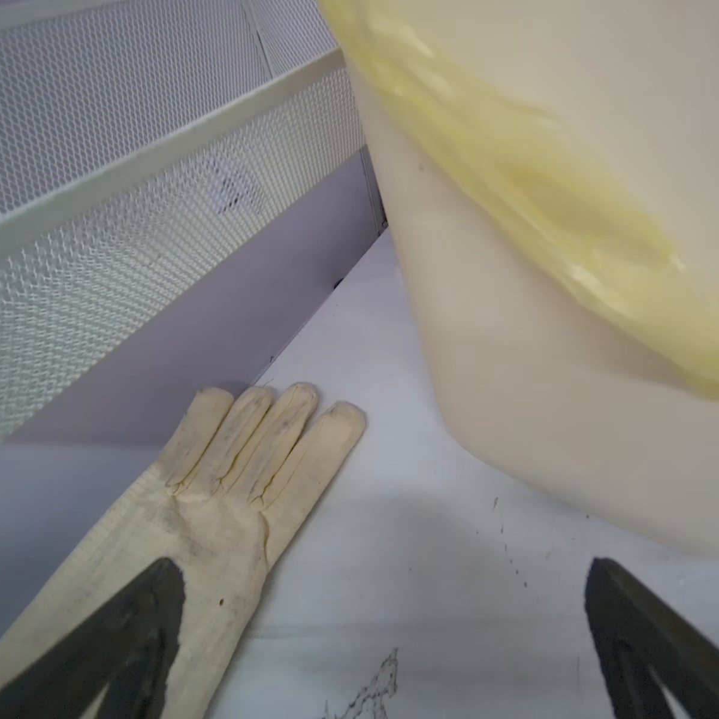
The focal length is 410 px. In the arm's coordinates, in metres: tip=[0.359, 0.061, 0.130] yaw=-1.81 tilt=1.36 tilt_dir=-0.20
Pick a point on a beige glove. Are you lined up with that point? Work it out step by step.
Beige glove: pixel (221, 498)
Going straight down, the gripper lands at: (438, 717)
Gap right in the image: about -0.119 m
Gap up in the image: about 0.101 m
Image right, in the arm's axes = (cos(yaw), sin(yaw)) = (cos(-1.81), sin(-1.81)) = (-0.237, -0.972)
Image up, in the arm's axes = (-sin(yaw), cos(yaw)) = (0.972, -0.237)
Move = gap right * image right + gap up * image up = -0.119 * (-0.237, -0.972) + 0.101 * (0.972, -0.237) = (0.126, 0.092) m
Target = tip + move = (0.359, 0.061) + (0.126, 0.092) = (0.485, 0.153) m
Distance to move = sqrt(0.126^2 + 0.092^2) = 0.156 m
Lined up (within 0.02 m)? 0.156 >= 0.02, so no
